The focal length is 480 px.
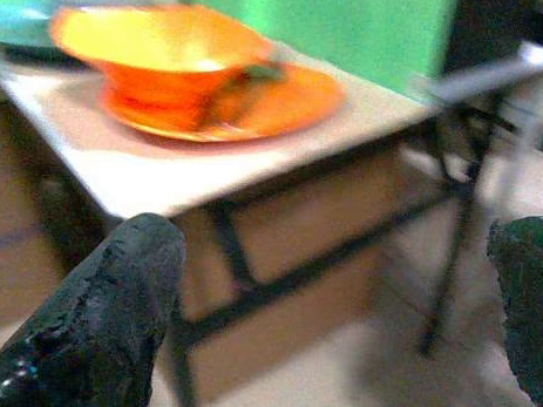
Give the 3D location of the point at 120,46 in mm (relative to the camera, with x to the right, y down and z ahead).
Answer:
(-149, -155, 477)

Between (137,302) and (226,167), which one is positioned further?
(226,167)

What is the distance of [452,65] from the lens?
0.478m

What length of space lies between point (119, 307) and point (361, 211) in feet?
2.483

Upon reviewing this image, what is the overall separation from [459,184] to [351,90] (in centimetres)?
36.4

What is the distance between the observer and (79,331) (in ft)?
0.211

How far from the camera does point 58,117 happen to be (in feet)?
1.368

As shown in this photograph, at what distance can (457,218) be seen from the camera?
796 millimetres

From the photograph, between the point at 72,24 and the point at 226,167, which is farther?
the point at 72,24

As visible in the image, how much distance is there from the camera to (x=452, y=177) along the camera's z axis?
0.743 m

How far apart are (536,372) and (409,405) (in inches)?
35.35

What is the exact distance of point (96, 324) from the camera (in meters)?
0.066

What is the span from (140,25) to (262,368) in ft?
2.223

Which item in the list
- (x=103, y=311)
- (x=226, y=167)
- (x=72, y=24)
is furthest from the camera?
(x=72, y=24)

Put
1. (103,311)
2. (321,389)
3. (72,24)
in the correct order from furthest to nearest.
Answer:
1. (321,389)
2. (72,24)
3. (103,311)

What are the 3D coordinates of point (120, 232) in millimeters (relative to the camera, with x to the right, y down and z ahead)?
(-27, 5, 87)

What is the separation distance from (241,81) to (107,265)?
40.7 cm

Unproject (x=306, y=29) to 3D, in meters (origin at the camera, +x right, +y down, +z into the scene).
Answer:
(0.043, -0.208, 0.565)

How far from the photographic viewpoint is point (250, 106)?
0.428m

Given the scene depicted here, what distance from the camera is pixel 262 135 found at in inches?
15.15

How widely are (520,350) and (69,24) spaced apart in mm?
476

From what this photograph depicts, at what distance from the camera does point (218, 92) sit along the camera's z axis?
43.1cm

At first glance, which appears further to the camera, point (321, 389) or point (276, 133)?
point (321, 389)
